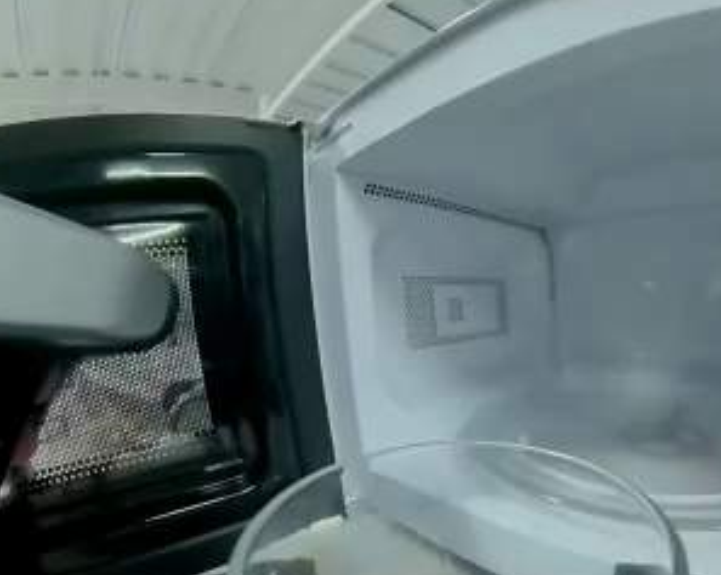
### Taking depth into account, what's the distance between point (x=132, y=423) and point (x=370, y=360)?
approximately 132 millimeters

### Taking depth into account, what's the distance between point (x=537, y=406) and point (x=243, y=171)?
approximately 259 millimeters

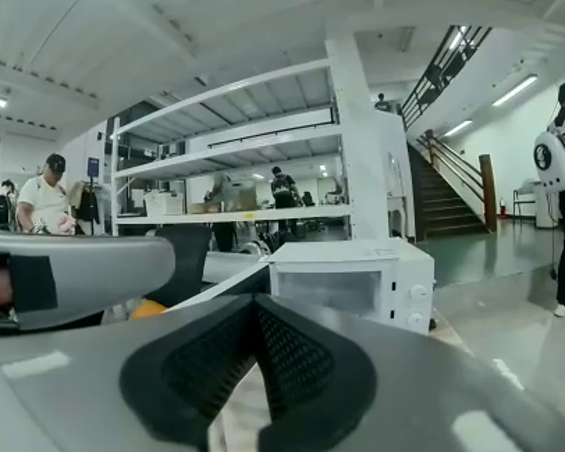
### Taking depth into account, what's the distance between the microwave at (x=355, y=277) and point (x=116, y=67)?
approximately 3180 millimeters

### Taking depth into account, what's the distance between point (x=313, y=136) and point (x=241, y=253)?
approximately 1267 millimeters

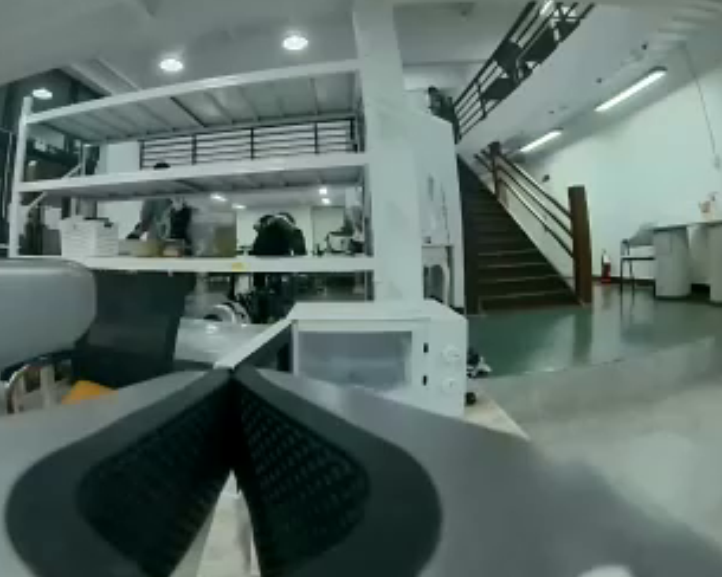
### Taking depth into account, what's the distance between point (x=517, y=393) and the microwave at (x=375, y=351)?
approximately 1510 millimeters

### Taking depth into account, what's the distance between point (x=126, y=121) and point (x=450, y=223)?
approximately 3207 millimeters

